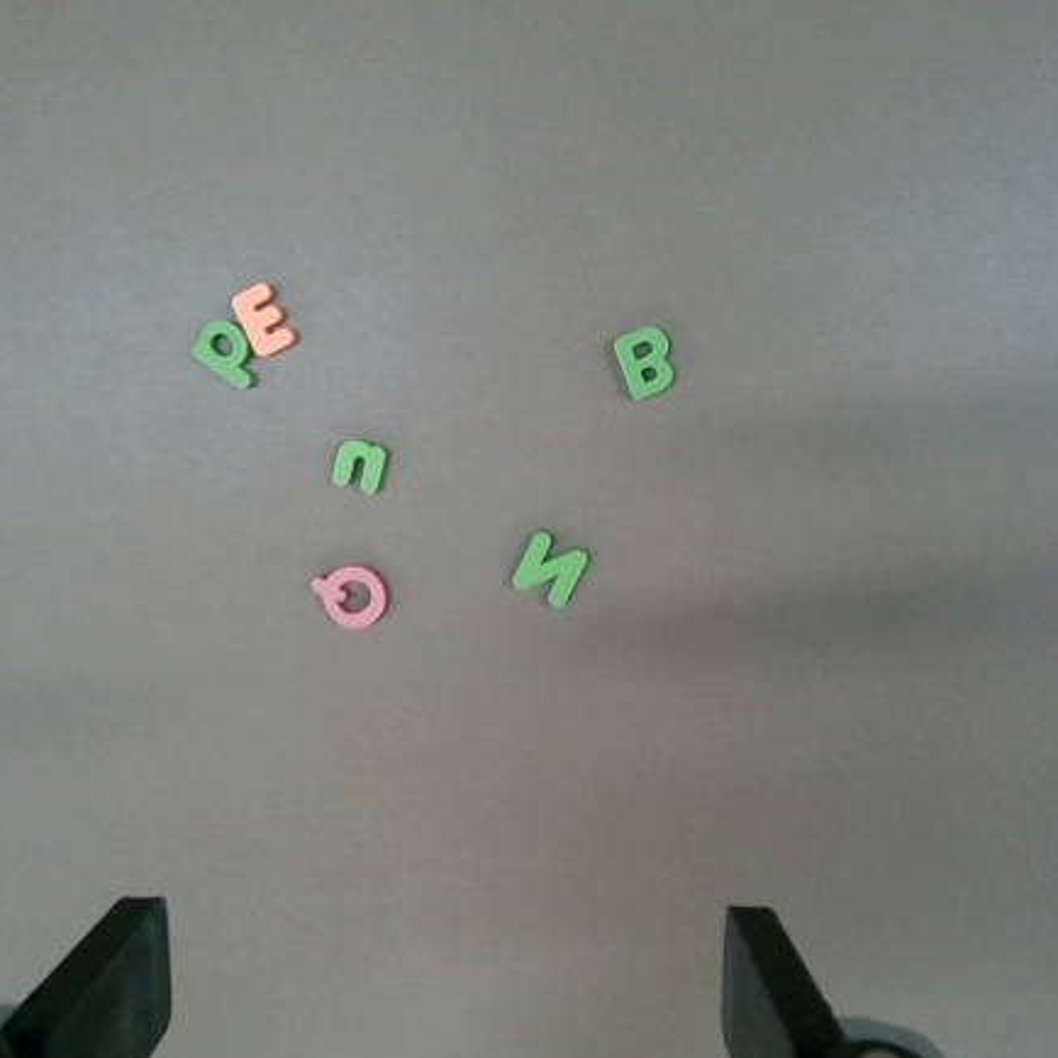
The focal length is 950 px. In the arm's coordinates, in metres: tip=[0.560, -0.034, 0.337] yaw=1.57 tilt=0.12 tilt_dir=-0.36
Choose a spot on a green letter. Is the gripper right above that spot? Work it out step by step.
Green letter: pixel (539, 566)
Going straight down, the gripper lands at: (514, 588)
Error right in the image ≈ 0.014 m
Error up in the image ≈ 0.012 m
Image right, in the arm's axes = (cos(yaw), sin(yaw)) = (cos(1.57), sin(1.57)) = (0.001, 1.000)
Image up, in the arm's axes = (-sin(yaw), cos(yaw)) = (-1.000, 0.001)
Move = error right * image right + error up * image up = 0.014 * (0.001, 1.000) + 0.012 * (-1.000, 0.001) = (-0.012, 0.014) m
New position = tip + move = (0.560, -0.034) + (-0.012, 0.014) = (0.548, -0.020) m
Distance to move = sqrt((-0.012)^2 + 0.014^2) = 0.018 m
Lined up (within 0.02 m)? 0.018 < 0.02, so yes
